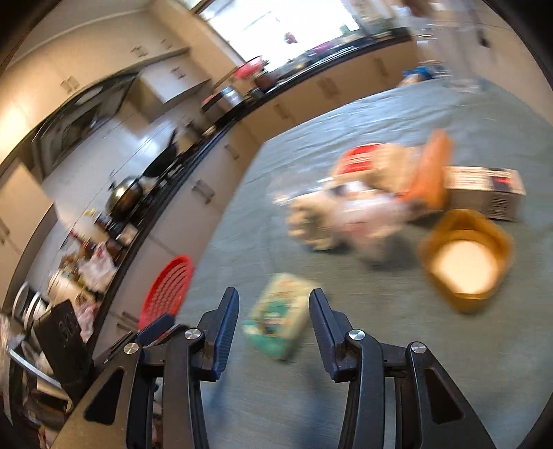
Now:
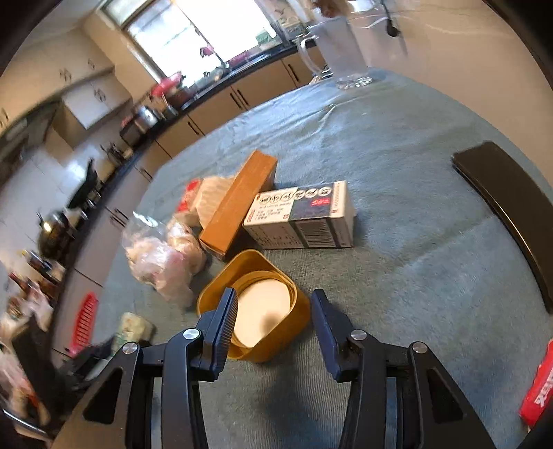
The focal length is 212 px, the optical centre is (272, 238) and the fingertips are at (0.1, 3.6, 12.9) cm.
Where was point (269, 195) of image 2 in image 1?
[458, 169]
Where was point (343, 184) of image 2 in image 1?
[516, 172]
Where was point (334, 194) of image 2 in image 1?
[512, 177]
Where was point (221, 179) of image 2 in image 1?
[401, 147]
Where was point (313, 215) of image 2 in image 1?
[505, 189]
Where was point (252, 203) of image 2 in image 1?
[444, 173]
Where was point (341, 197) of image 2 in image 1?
[519, 180]
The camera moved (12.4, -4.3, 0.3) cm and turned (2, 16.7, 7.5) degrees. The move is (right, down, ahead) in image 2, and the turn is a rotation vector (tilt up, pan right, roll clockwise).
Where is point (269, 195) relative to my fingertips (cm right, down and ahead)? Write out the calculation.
Match in image 1: (458, 169)
Lens distortion: too large to triangulate
Depth: about 16.7 cm
Right of the camera = (x - centre x) * depth / focal length = (269 - 272) * 16.7 / 212 = -0.2 cm
Down from the camera = (y - centre y) * depth / focal length = (195 - 238) * 16.7 / 212 = -3.4 cm
Offset = (right, down, depth) - fingertips = (-0.2, -3.4, 16.7) - (0.1, 3.6, 12.9) = (-0.3, -7.0, 3.8) cm
Would the fingertips close on that exact spot? no
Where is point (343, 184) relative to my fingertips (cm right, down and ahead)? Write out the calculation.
Match in image 1: (516, 172)
Lens distortion: too large to triangulate
Depth: about 13.6 cm
Right of the camera: about 4.8 cm
Down from the camera: about -3.7 cm
Offset = (right, down, depth) - fingertips = (4.8, -3.7, 13.6) - (0.1, 3.6, 12.9) = (4.7, -7.3, 0.7) cm
Would the fingertips close on that exact spot? no
